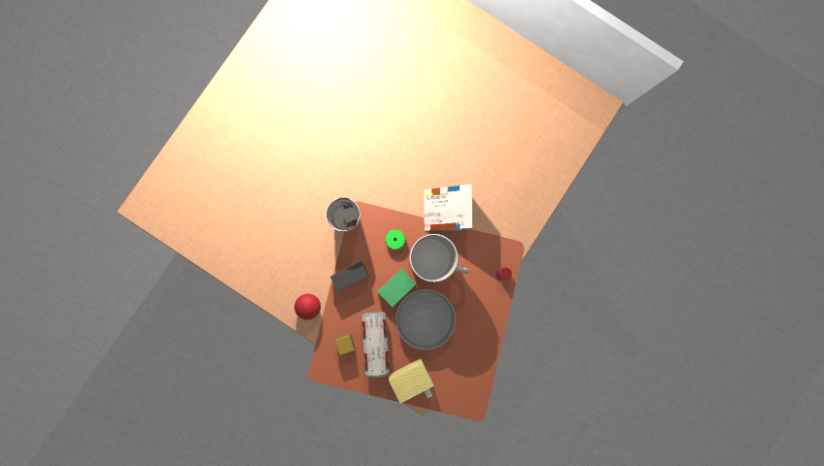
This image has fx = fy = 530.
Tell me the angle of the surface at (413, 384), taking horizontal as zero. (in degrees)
0
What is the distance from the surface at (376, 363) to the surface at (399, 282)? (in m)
0.180
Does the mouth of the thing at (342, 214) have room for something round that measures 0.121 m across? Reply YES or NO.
NO
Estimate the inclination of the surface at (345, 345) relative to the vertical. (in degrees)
89
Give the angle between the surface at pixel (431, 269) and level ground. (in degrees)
0
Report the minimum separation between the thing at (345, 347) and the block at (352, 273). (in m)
0.098
